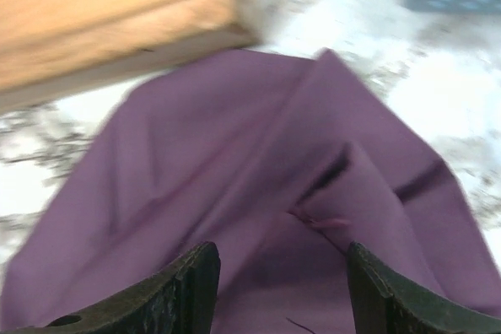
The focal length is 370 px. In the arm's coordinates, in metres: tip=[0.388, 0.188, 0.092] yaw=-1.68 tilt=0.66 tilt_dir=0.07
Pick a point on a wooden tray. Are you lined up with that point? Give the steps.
Wooden tray: at (28, 51)
Going straight down, the gripper lands at: (302, 211)
Offset right in the picture ≈ -0.120 m
Offset up in the picture ≈ 0.085 m
Picture right, in the arm's axes = (cos(yaw), sin(yaw)) = (cos(-1.68), sin(-1.68)) = (-0.109, -0.994)
Picture up, in the arm's axes = (-sin(yaw), cos(yaw)) = (0.994, -0.109)
Move = offset right × picture right + offset up × picture up = -0.120 × (-0.109, -0.994) + 0.085 × (0.994, -0.109) = (0.098, 0.110) m
Target = tip + move = (0.388, 0.188) + (0.098, 0.110) = (0.486, 0.298) m
Length of the move = √(0.098² + 0.110²) = 0.147 m
Lined up (within 0.02 m)? 0.147 ≥ 0.02, so no
